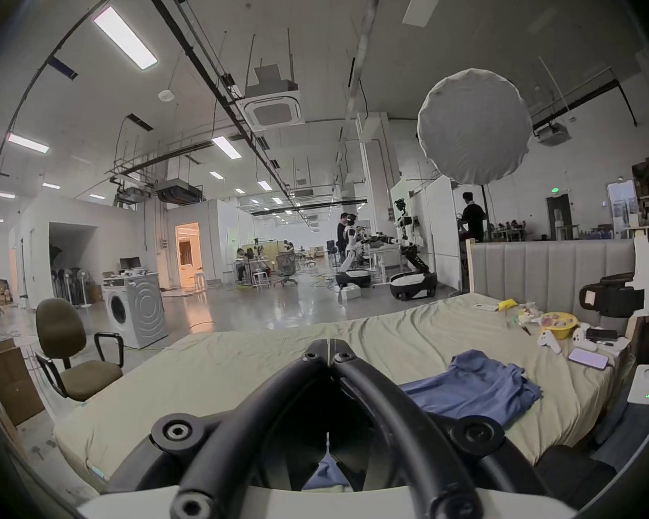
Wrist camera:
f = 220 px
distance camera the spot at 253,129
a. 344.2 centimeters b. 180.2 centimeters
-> a.
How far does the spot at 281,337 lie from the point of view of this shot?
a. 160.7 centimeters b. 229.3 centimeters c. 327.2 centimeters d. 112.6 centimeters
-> d.
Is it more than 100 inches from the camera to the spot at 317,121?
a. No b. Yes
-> b.
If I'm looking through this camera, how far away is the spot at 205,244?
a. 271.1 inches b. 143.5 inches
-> a.
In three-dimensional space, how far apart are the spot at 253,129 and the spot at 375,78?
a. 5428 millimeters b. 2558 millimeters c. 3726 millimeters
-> c.
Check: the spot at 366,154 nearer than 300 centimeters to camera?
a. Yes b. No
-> b.
